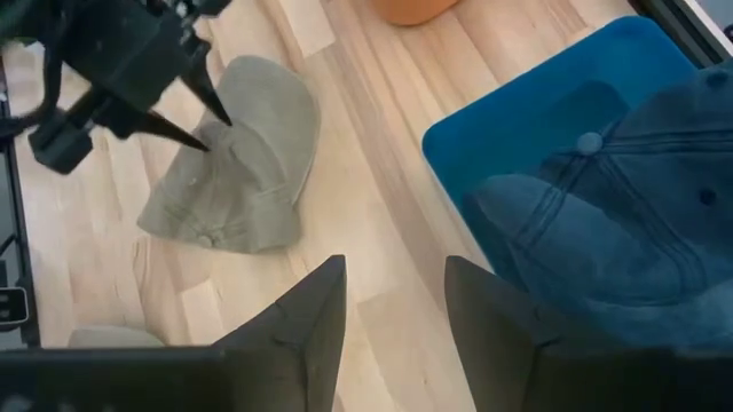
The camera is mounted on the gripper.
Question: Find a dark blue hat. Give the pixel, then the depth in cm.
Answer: (620,218), 23.3cm

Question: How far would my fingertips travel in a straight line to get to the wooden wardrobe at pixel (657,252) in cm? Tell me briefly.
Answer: I can't see the wooden wardrobe here.

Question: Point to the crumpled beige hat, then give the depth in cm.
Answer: (247,160), 34.7cm

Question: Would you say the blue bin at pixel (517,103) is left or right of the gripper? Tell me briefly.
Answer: It's right for the blue bin at pixel (517,103).

